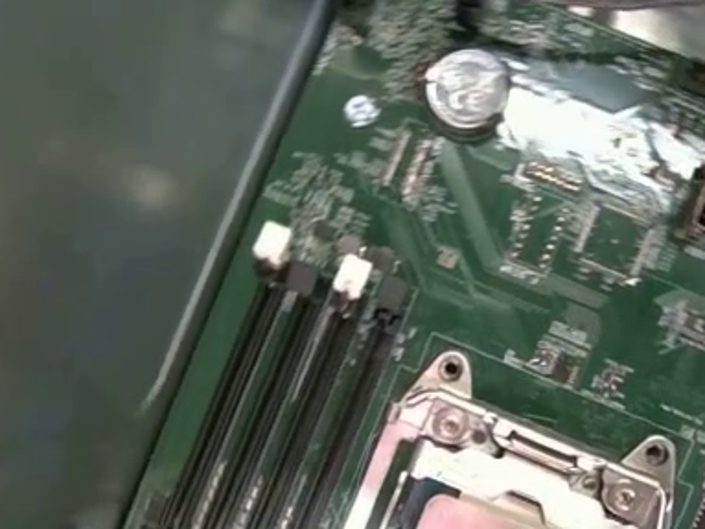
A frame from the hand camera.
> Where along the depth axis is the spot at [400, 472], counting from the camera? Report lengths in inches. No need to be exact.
around 7in
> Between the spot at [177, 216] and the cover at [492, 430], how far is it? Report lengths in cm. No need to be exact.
around 9cm
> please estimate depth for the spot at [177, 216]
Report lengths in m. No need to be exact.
around 0.16m
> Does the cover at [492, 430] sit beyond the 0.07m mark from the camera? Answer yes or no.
yes
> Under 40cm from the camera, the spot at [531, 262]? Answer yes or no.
yes
